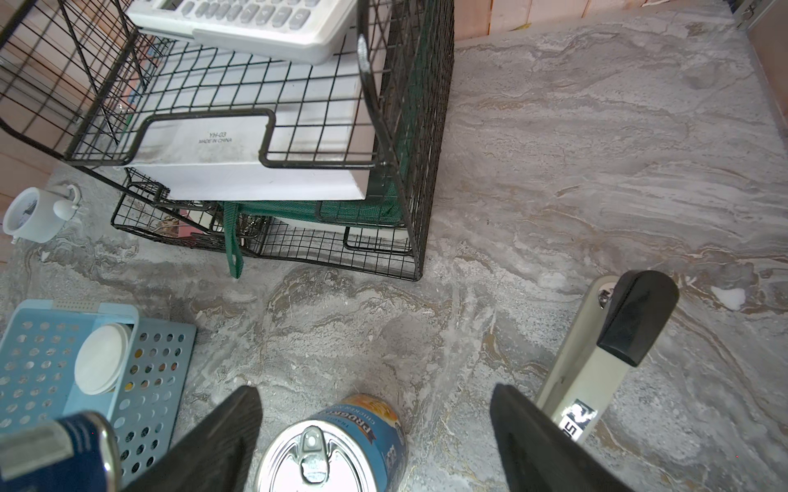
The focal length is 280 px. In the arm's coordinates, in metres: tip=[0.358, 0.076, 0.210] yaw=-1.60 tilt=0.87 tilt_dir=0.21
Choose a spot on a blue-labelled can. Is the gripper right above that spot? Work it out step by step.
Blue-labelled can: at (343, 452)
Spot straight below the gripper: (432, 373)
Error right in the image ≈ -0.049 m
Error up in the image ≈ -0.040 m
Image right, in the arm's axes = (cos(yaw), sin(yaw)) = (cos(-1.60), sin(-1.60)) = (-0.029, -1.000)
Image up, in the arm's axes = (-sin(yaw), cos(yaw)) = (1.000, -0.029)
Move = error right × image right + error up × image up = -0.049 × (-0.029, -1.000) + (-0.040) × (1.000, -0.029) = (-0.039, 0.050) m
Target = tip + move = (0.358, 0.076) + (-0.039, 0.050) = (0.319, 0.126) m
Distance to move = √((-0.039)² + 0.050²) = 0.063 m
Lined up (within 0.02 m)? 0.063 ≥ 0.02, so no
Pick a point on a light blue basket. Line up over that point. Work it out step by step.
Light blue basket: at (138, 419)
Spot straight below the gripper: (432, 373)
Error right in the image ≈ -0.302 m
Error up in the image ≈ -0.047 m
Image right, in the arm's axes = (cos(yaw), sin(yaw)) = (cos(-1.60), sin(-1.60)) = (-0.029, -1.000)
Image up, in the arm's axes = (-sin(yaw), cos(yaw)) = (1.000, -0.029)
Move = error right × image right + error up × image up = -0.302 × (-0.029, -1.000) + (-0.047) × (1.000, -0.029) = (-0.038, 0.303) m
Target = tip + move = (0.358, 0.076) + (-0.038, 0.303) = (0.320, 0.379) m
Distance to move = √((-0.038)² + 0.303²) = 0.305 m
Lined up before moving (within 0.02 m)? 0.305 ≥ 0.02, so no
